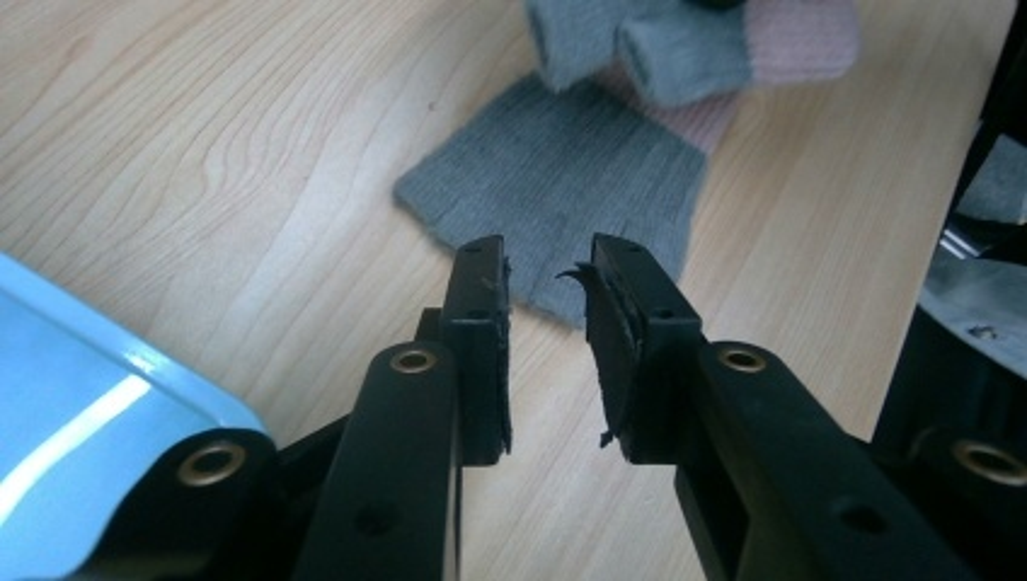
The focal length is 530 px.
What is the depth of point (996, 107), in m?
0.306
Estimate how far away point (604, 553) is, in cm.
18.3
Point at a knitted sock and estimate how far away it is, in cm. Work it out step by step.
Location: (567, 165)
Opposite edges: (449, 143), (688, 222)
Size in pixels = sqrt((688 - 449)^2 + (222 - 143)^2) = 252 px
Real size ≈ 11.0 cm
Distance = focal length * real size / size in pixels = 530 * 11.0 / 252 = 23.1 cm
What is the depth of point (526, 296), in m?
0.204
